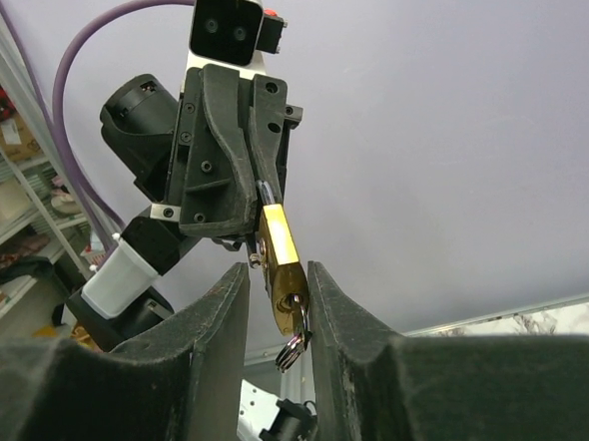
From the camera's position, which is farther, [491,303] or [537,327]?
[491,303]

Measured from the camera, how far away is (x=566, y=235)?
2.330ft

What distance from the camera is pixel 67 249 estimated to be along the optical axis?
7.700 feet

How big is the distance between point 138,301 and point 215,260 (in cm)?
24.1

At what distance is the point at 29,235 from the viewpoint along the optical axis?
2517mm

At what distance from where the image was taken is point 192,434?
6.7 centimetres

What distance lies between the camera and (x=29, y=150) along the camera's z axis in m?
2.03

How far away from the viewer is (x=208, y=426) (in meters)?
0.08

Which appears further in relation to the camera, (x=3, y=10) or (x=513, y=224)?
(x=513, y=224)

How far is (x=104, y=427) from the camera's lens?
0.04 metres

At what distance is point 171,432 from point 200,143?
0.606ft

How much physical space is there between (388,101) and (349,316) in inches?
22.60

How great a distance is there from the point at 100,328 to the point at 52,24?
0.45 meters

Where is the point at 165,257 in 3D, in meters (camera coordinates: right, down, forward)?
(-0.122, 0.035, 0.368)

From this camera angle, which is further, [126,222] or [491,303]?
[491,303]

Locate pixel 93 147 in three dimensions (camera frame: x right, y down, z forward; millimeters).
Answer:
(-340, -124, 656)

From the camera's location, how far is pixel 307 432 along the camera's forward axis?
532 millimetres

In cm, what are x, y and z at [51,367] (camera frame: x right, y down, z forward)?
(-2.1, 1.3, 3.4)

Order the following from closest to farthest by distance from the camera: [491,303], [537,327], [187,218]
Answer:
[187,218], [537,327], [491,303]

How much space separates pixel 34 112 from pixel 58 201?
1897 millimetres

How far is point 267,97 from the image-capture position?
232mm

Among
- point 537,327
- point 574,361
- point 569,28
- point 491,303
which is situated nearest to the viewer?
point 574,361

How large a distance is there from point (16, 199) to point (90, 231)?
0.44m
